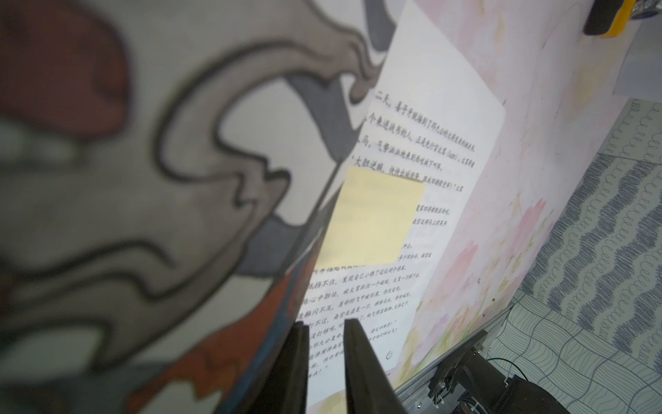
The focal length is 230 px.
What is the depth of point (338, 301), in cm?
14.2
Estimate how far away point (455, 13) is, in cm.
10.7
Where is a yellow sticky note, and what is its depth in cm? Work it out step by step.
Pixel: (373, 214)
Edge pixels: (357, 265), (387, 174)
Apparent span = √((387 − 357)² + (265 − 174)²) = 96 px
Real span ≈ 5.2 cm
Distance = focal length × real span ÷ apparent span = 230 × 5.2 ÷ 96 = 12.5 cm
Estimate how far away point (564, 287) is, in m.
0.528
